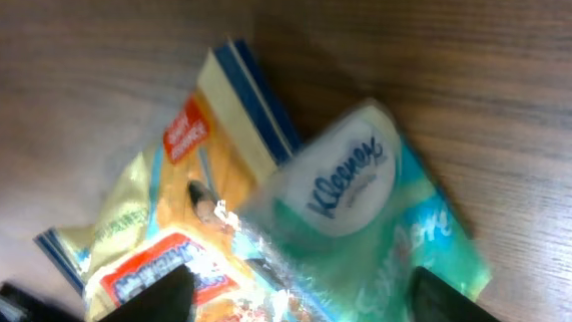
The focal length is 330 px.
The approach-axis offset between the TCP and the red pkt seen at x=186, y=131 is 3.8 cm.
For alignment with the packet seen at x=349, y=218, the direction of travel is right.
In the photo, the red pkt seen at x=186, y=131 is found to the left of the gripper.
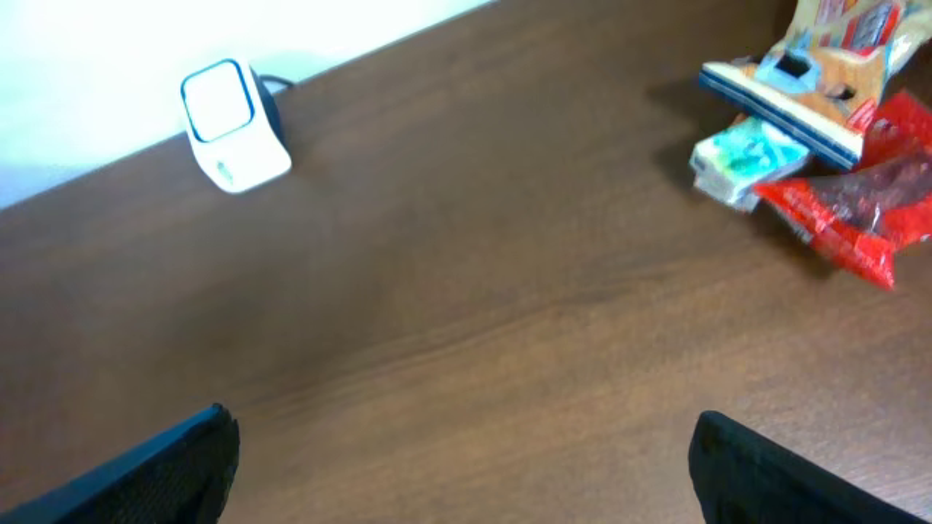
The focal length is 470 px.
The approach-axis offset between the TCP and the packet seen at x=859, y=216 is 24.1 cm.
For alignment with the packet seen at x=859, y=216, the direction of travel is right.
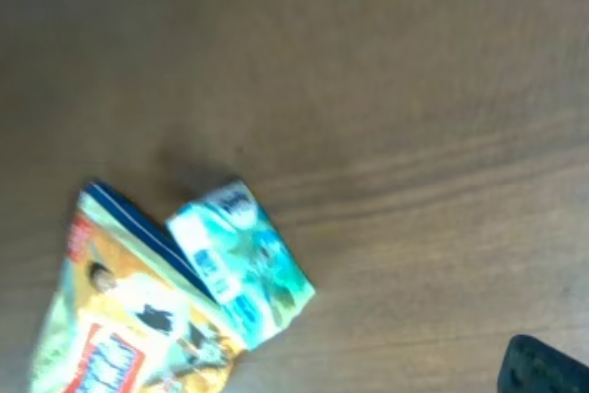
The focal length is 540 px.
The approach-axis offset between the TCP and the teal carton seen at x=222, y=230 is 17.5 cm.
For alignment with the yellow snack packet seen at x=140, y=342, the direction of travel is left.
